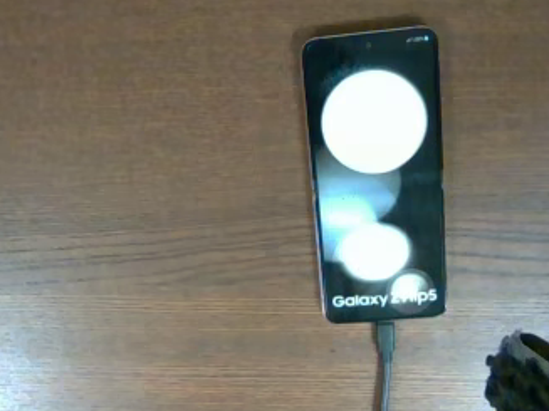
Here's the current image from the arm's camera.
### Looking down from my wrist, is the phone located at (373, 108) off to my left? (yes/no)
no

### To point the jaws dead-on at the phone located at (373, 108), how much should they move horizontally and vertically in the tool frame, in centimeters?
right 6.4; down 2.9

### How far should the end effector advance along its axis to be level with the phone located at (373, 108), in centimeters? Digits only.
20.6

